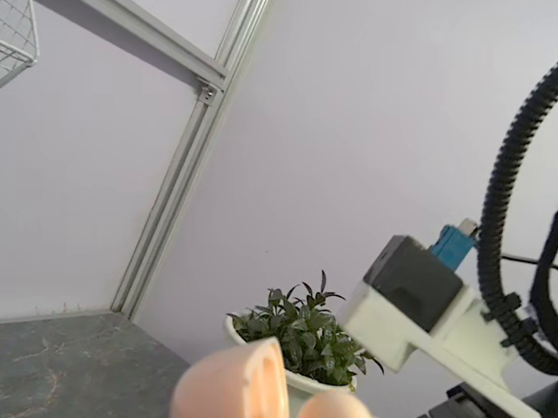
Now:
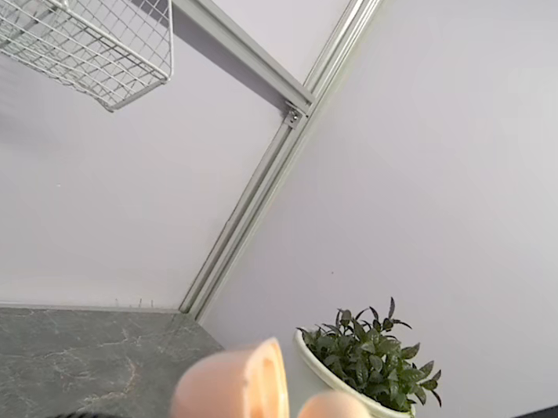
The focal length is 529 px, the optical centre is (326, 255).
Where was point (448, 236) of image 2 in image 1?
[378, 201]
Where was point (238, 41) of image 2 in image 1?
[130, 16]
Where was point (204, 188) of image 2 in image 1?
[119, 178]
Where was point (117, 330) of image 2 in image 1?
[36, 340]
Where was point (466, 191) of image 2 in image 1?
[391, 152]
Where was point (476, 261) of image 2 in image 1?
[408, 222]
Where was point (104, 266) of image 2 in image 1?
[14, 274]
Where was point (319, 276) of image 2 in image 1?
[252, 257]
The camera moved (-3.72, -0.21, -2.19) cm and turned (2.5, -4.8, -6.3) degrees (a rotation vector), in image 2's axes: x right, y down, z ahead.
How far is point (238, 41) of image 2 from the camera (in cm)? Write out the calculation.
Same point in image 1: (130, 16)
Lens distortion: small, but non-square pixels can throw off triangulation
Depth by eye: about 67.0 cm
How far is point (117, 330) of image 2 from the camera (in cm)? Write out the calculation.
Same point in image 1: (36, 340)
Lens distortion: small
Without the rotation = (36, 340) rotated by (-2.5, 4.8, 6.3) degrees = (81, 331)
Disparity in x = 81 - 117 = -36 px
Pixels from centre = 81 - 326 = -245 px
Depth = (focal length * move right - pixels from centre * move ahead) / disparity = (529 * (-3.72) - (-245) * (-2.19)) / (-36) = (-1967.88 - 536.55) / (-36) = -2504.43 / (-36) = 69.6 cm
